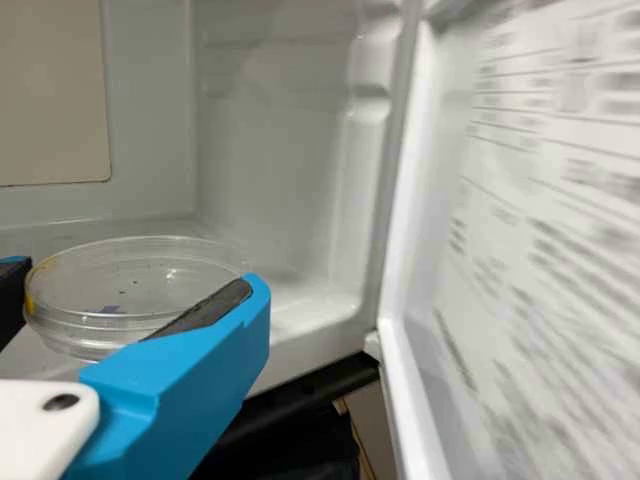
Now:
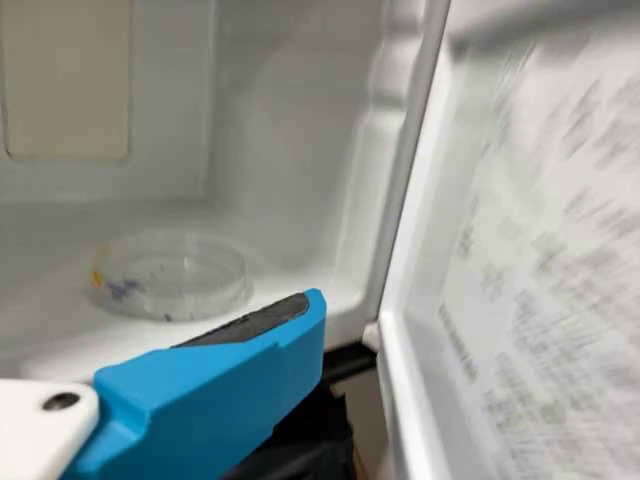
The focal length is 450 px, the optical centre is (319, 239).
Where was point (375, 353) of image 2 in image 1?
[377, 363]
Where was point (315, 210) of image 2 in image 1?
[305, 214]
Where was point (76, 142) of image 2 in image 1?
[54, 163]
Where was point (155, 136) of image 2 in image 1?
[137, 150]
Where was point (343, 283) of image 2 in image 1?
[339, 290]
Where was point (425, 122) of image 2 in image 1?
[410, 110]
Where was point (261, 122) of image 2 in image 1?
[244, 127]
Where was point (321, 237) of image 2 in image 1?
[313, 242]
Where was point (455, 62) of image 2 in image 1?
[436, 41]
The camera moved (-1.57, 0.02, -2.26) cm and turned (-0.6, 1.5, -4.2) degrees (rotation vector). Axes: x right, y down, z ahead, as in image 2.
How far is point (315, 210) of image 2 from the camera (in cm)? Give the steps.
In image 1: (305, 214)
Lens distortion: small
Corrected for the turn = (305, 214) rotated by (0.6, -1.5, 4.2) degrees = (295, 208)
Parallax in x = 295 - 315 = -20 px
Pixels from centre = 295 - 319 = -24 px
Depth = (focal length * move right - pixels from centre * move ahead) / parallax = (450 * (-1.57) - (-24) * (-2.26)) / (-20) = (-706.5 - 54.24) / (-20) = -760.74 / (-20) = 38.0 cm
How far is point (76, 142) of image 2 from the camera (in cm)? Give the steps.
In image 1: (54, 163)
Lens distortion: small
Corrected for the turn = (54, 163) rotated by (0.6, -1.5, 4.2) degrees = (44, 137)
Parallax in x = 44 - 76 = -32 px
Pixels from centre = 44 - 319 = -275 px
Depth = (focal length * move right - pixels from centre * move ahead) / parallax = (450 * (-1.57) - (-275) * (-2.26)) / (-32) = (-706.5 - 621.5) / (-32) = -1328 / (-32) = 41.5 cm
